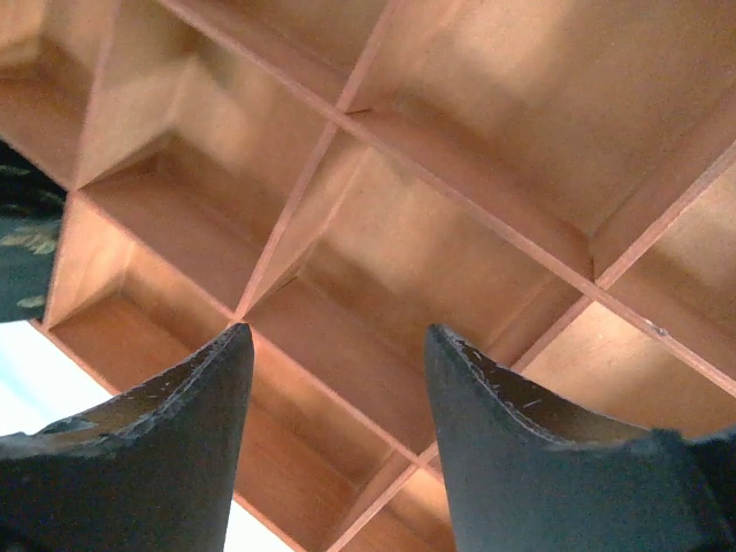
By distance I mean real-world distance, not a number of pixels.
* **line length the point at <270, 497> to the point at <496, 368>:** 17.1 centimeters.
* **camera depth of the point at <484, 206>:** 14.6 centimeters.
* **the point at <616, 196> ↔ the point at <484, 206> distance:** 5.4 centimeters.
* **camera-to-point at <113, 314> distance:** 27.3 centimeters.
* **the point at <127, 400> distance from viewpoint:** 8.8 centimeters.
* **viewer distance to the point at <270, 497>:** 23.4 centimeters.
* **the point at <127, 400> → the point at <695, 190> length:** 13.4 centimeters.
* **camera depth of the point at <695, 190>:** 12.3 centimeters.
